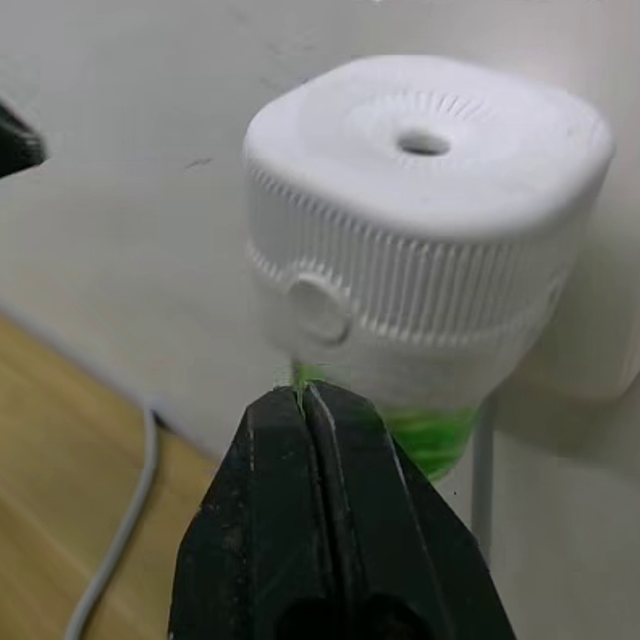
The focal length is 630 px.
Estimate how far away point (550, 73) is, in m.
0.13
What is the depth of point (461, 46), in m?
0.14
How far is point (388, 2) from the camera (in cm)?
14.2
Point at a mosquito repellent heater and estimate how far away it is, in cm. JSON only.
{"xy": [425, 186], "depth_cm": 9.6}
